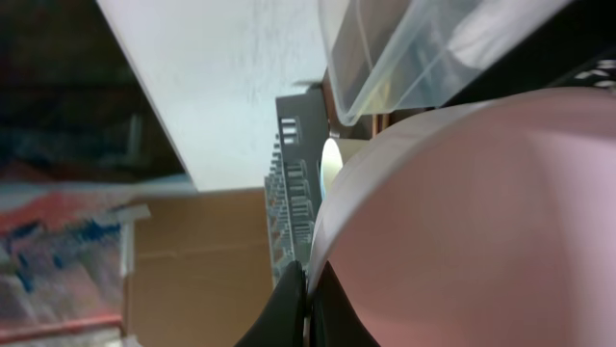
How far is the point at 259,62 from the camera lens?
1.891 feet

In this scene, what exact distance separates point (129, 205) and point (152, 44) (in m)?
0.824

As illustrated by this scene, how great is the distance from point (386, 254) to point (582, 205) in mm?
80

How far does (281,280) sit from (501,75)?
6.73 inches

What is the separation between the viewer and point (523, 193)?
0.437ft

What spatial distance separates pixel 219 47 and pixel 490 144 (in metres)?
0.507

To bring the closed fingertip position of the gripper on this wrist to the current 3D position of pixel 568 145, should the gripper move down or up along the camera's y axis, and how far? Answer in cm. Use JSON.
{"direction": "up", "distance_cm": 4.5}

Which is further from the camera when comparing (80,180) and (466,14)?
(80,180)

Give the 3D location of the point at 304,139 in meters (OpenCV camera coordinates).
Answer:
(-0.001, -0.064, 0.609)

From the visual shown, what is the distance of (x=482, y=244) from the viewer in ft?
0.474

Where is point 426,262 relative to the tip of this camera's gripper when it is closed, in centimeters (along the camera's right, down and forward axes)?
(5.8, 0.8, 5.2)

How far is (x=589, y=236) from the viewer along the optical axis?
126mm

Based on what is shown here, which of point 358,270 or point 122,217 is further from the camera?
point 122,217

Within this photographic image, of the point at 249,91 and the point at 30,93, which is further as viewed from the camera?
the point at 30,93

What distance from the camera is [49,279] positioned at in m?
1.032

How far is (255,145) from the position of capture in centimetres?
89.4

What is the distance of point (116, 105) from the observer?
1.258m

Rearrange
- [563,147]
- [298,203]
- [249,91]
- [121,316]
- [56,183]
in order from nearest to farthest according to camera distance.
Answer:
[563,147] < [298,203] < [249,91] < [121,316] < [56,183]

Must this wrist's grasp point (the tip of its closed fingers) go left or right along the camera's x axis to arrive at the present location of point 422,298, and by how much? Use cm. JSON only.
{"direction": "right", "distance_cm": 5.6}

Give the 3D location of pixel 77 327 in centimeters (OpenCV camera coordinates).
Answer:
(-73.7, 50.2, 100.0)

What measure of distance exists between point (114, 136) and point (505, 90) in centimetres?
135.6

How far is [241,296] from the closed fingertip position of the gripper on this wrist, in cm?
112.1

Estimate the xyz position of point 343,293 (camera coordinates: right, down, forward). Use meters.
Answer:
(0.009, 0.028, 0.072)

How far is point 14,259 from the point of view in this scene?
1.033m

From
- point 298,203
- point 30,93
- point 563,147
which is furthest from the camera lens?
point 30,93

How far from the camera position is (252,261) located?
116.0 centimetres

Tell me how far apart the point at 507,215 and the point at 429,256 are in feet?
0.127
